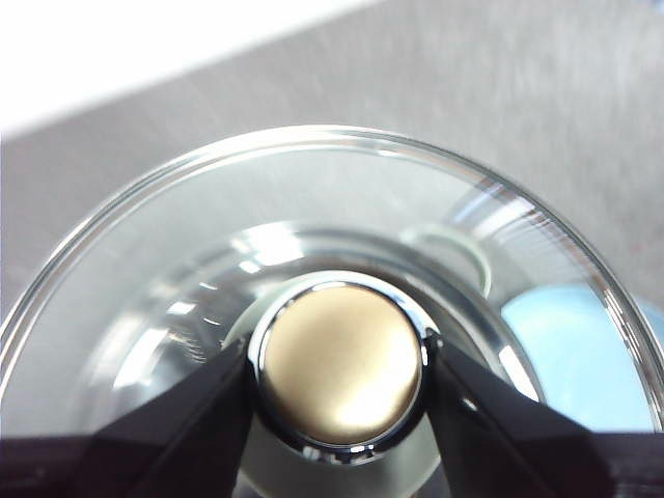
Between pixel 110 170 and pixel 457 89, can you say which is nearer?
pixel 110 170

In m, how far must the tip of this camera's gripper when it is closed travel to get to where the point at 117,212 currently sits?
0.11

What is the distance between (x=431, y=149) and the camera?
0.20 metres

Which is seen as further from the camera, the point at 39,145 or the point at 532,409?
the point at 39,145

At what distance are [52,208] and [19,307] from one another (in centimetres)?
37.4

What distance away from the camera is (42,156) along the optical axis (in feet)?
1.75

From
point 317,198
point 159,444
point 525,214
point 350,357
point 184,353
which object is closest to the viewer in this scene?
point 159,444

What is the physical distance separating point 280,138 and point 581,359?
1.088 feet

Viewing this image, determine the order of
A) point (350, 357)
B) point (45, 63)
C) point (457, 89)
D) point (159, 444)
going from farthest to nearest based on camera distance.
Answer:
point (457, 89)
point (45, 63)
point (350, 357)
point (159, 444)

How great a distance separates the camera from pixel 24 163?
1.729 feet

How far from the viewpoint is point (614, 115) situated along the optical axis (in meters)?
0.60

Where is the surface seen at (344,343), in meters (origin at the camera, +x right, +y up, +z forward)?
(0.001, -0.022, 0.109)

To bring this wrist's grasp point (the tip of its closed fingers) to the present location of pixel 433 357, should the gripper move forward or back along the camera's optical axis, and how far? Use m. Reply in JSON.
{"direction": "back", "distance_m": 0.019}

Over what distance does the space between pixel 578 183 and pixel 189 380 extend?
533 mm

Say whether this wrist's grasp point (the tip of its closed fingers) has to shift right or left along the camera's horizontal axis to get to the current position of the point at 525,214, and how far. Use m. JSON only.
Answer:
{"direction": "right", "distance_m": 0.083}

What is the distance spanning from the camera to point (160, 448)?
7.3 cm

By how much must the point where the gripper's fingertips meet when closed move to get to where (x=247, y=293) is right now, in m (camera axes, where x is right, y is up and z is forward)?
(-0.038, 0.009, 0.060)

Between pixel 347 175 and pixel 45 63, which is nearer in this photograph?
pixel 347 175

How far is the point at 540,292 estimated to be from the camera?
42.1 centimetres

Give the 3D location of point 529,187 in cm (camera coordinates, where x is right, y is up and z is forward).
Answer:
(21.1, 7.0, 52.6)

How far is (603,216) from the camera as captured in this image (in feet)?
1.65

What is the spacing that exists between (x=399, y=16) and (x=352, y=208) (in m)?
0.41

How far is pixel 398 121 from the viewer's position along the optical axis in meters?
0.59

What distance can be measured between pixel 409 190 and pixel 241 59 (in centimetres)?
34.1

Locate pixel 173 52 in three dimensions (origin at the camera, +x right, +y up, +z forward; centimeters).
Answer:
(-21.5, 25.6, 61.5)

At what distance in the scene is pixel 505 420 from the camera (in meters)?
0.08

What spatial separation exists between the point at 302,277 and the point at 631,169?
1.817 feet
